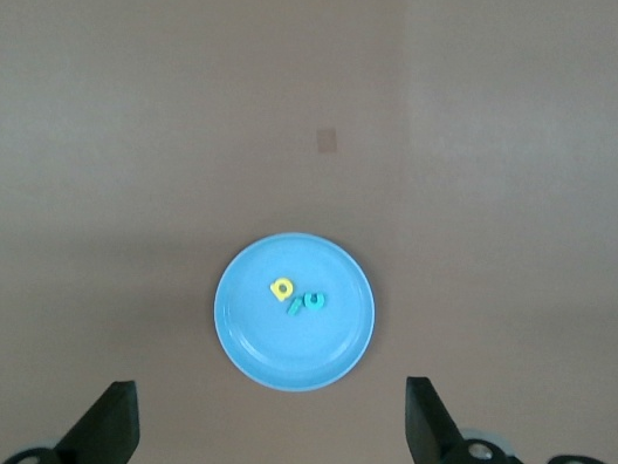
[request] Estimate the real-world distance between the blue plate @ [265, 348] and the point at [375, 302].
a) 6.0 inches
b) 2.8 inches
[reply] a) 6.0 inches
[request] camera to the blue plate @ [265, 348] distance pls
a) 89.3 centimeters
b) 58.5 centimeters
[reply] b) 58.5 centimeters
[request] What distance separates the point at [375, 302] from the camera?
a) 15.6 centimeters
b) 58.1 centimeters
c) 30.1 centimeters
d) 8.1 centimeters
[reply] b) 58.1 centimeters
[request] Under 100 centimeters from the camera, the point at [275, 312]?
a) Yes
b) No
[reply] a) Yes
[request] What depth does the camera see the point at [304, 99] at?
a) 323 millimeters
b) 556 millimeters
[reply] b) 556 millimeters
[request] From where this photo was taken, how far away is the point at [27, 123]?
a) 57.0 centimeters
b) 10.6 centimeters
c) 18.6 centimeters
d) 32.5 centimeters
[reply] a) 57.0 centimeters
